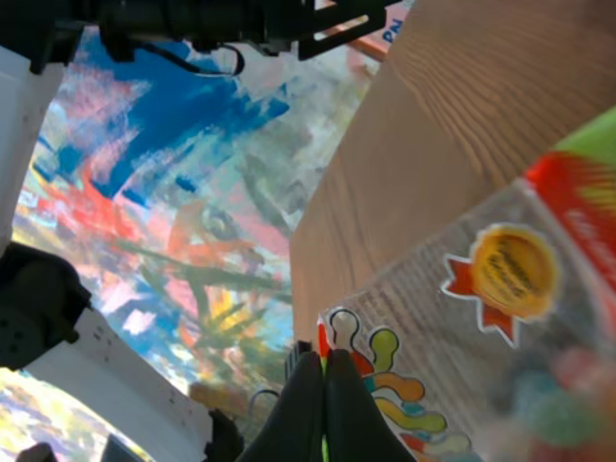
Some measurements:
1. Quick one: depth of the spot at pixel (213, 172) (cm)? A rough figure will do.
120 cm.
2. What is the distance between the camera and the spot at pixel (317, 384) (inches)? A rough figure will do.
It's 3 in away.
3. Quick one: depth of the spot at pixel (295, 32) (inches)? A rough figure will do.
About 10 in.
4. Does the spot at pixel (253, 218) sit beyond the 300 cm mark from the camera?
no
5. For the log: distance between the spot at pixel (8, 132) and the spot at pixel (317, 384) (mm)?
approx 319 mm
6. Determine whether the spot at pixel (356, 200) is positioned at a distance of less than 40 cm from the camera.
no
